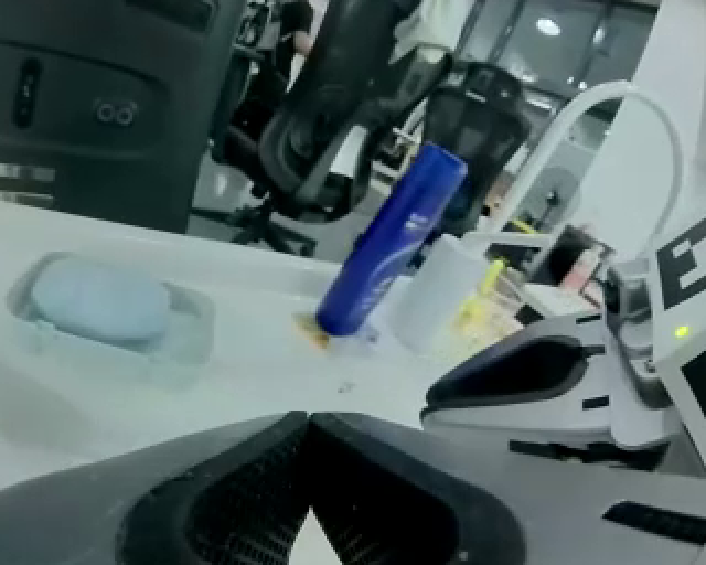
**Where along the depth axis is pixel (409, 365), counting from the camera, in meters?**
Maybe 0.332 m.

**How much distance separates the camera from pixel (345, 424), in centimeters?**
Roughly 10.1 cm.

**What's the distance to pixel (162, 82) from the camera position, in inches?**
The camera is 14.1 in from pixel (162, 82).

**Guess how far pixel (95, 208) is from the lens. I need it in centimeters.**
Roughly 39.1 cm.

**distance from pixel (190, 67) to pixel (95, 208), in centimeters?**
Roughly 24.8 cm in a straight line.

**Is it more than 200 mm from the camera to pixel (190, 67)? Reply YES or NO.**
YES

